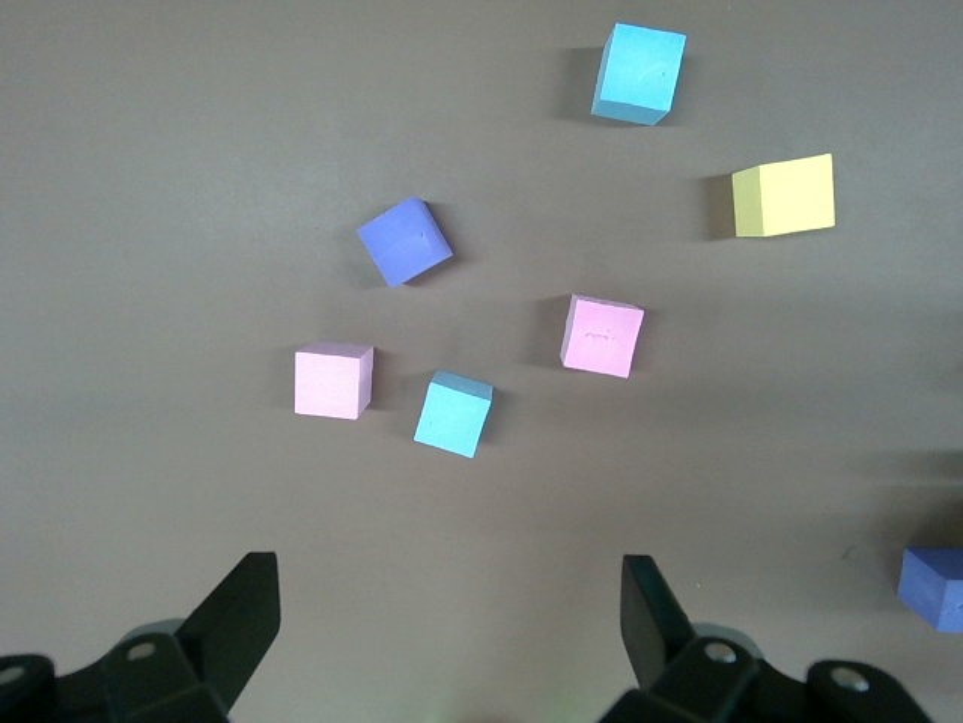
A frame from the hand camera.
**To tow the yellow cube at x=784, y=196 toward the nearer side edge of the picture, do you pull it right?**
Yes

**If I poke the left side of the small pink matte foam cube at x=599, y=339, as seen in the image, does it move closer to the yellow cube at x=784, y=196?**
Yes

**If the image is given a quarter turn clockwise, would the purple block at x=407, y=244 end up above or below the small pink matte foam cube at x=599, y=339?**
Above

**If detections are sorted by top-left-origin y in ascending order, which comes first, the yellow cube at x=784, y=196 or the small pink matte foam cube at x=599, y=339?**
The yellow cube

